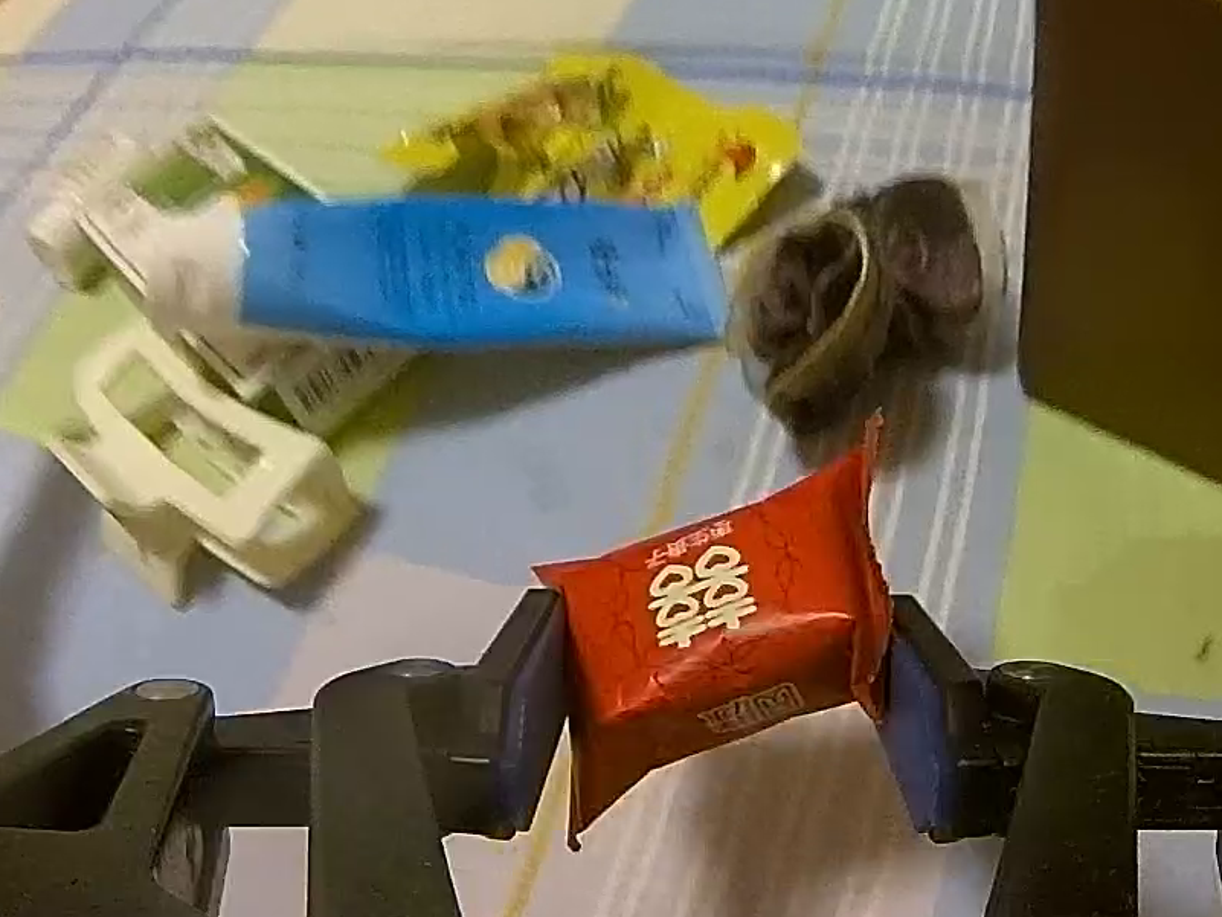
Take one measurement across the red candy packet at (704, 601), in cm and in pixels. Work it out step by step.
Real span ~ 2.7 cm
Edge pixels: (677, 529), (754, 734)
Apparent span = sqrt((754 - 677)**2 + (734 - 529)**2) = 219 px
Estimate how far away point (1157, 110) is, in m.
0.17
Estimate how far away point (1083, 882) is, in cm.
6.4
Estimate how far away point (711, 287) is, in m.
0.29
